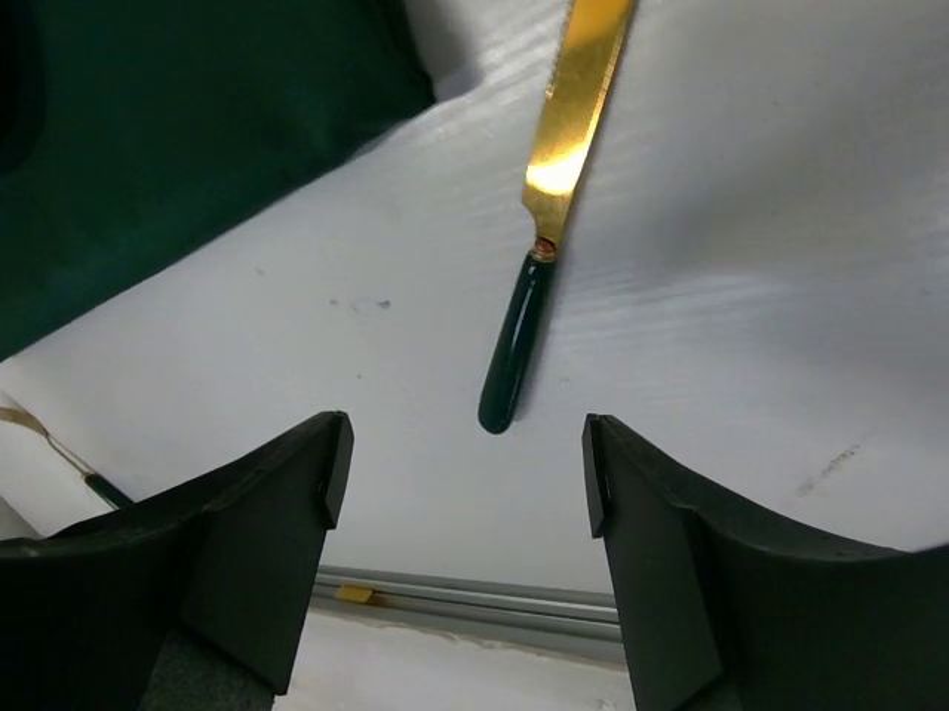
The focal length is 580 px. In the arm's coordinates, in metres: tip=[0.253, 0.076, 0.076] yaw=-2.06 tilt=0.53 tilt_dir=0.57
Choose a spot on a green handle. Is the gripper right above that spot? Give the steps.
Green handle: at (528, 299)
Spot straight below the gripper: (556, 311)
Error right in the image: about -0.007 m
Error up in the image: about 0.007 m
Image right, in the arm's axes = (cos(yaw), sin(yaw)) = (cos(-2.06), sin(-2.06)) = (-0.470, -0.883)
Image up, in the arm's axes = (-sin(yaw), cos(yaw)) = (0.883, -0.470)
Move = error right * image right + error up * image up = -0.007 * (-0.470, -0.883) + 0.007 * (0.883, -0.470) = (0.009, 0.003) m
Goal = tip + move = (0.253, 0.076) + (0.009, 0.003) = (0.262, 0.079) m
Distance to move = sqrt(0.009^2 + 0.003^2) = 0.009 m
Lined up (within 0.02 m)? 0.009 < 0.02, so yes
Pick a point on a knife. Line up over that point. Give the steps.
Knife: at (598, 22)
Spot straight below the gripper: (556, 311)
Error right in the image: about 0.006 m
Error up in the image: about 0.086 m
Image right, in the arm's axes = (cos(yaw), sin(yaw)) = (cos(-2.06), sin(-2.06)) = (-0.470, -0.883)
Image up, in the arm's axes = (-sin(yaw), cos(yaw)) = (0.883, -0.470)
Move = error right * image right + error up * image up = 0.006 * (-0.470, -0.883) + 0.086 * (0.883, -0.470) = (0.073, -0.046) m
Goal = tip + move = (0.253, 0.076) + (0.073, -0.046) = (0.326, 0.030) m
Distance to move = sqrt(0.073^2 + (-0.046)^2) = 0.086 m
Lined up already (within 0.02 m)? 0.086 >= 0.02, so no
